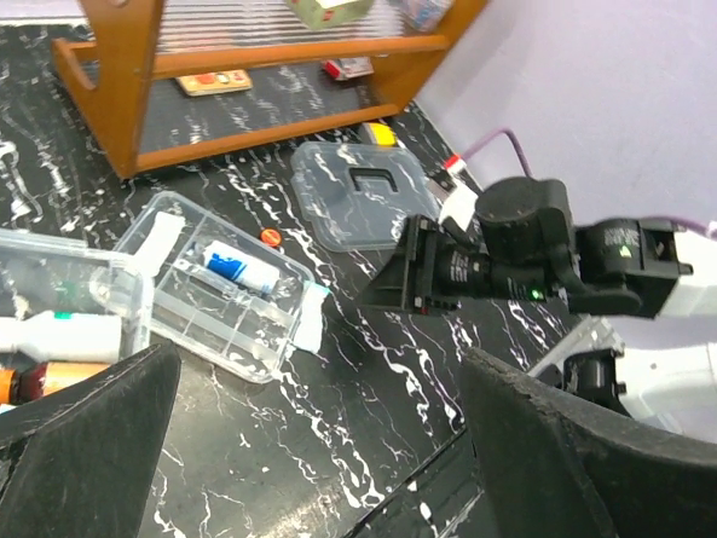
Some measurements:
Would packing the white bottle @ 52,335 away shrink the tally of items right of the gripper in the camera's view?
no
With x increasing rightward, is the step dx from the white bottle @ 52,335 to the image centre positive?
yes
